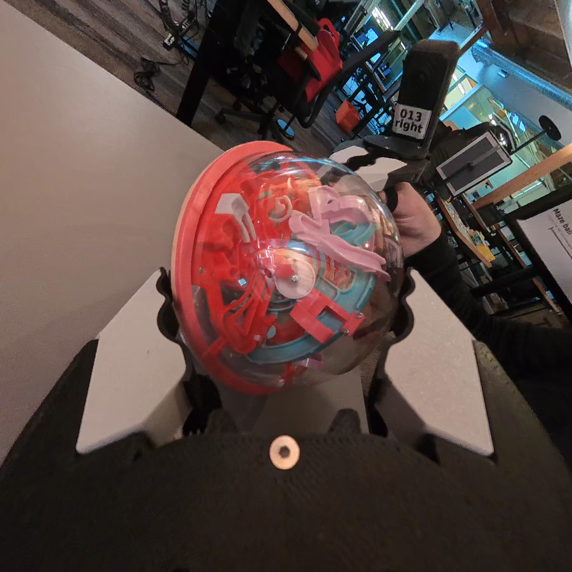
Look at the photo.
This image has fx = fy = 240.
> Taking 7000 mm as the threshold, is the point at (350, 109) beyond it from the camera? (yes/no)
No.
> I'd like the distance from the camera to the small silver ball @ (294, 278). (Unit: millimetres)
Seen from the camera, the small silver ball @ (294, 278) lies at a depth of 115 mm.
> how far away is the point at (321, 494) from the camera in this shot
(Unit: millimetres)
The picture puts the point at (321, 494) at a depth of 44 mm.
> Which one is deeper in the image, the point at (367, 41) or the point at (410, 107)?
Measured from the camera, the farther of the point at (410, 107) and the point at (367, 41) is the point at (367, 41).
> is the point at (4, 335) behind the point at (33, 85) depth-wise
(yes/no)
No.
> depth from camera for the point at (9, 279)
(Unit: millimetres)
The picture puts the point at (9, 279) at a depth of 152 mm.
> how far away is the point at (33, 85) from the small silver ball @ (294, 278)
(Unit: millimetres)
The distance separating the small silver ball @ (294, 278) and the point at (33, 85) is roughly 317 mm.
